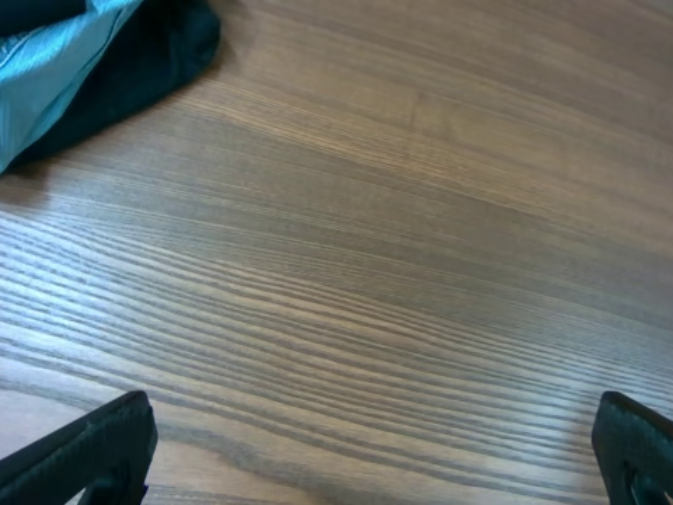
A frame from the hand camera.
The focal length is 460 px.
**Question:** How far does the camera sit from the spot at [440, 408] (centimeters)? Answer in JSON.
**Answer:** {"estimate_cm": 33.8}

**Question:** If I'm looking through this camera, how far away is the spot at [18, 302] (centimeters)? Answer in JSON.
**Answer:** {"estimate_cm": 30.9}

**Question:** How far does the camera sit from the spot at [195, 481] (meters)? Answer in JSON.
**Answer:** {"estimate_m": 0.292}

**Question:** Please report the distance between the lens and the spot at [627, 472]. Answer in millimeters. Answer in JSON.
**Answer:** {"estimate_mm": 79}

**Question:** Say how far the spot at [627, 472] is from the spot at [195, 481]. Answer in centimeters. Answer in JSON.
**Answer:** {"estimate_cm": 27.6}

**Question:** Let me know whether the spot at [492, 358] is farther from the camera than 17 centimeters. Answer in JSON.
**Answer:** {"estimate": true}

